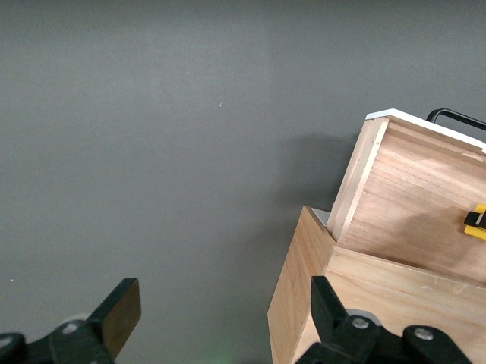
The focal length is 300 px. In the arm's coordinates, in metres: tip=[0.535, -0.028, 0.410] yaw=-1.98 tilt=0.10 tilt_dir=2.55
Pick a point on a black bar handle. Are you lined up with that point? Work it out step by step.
Black bar handle: at (448, 113)
Spot straight below the gripper: (244, 177)
Offset right in the picture ≈ 0.295 m
Offset up in the picture ≈ 0.111 m
Picture right, in the arm's axes = (cos(yaw), sin(yaw)) = (cos(-1.98), sin(-1.98)) = (-0.398, -0.917)
Picture up, in the arm's axes = (-sin(yaw), cos(yaw)) = (0.917, -0.398)
Move = offset right · picture right + offset up · picture up = 0.295 · (-0.398, -0.917) + 0.111 · (0.917, -0.398) = (-0.016, -0.315) m
New position = tip + move = (0.535, -0.028) + (-0.016, -0.315) = (0.519, -0.343) m
Distance to move = √((-0.016)² + (-0.315)²) = 0.315 m
Lined up (within 0.02 m)? 0.315 ≥ 0.02, so no
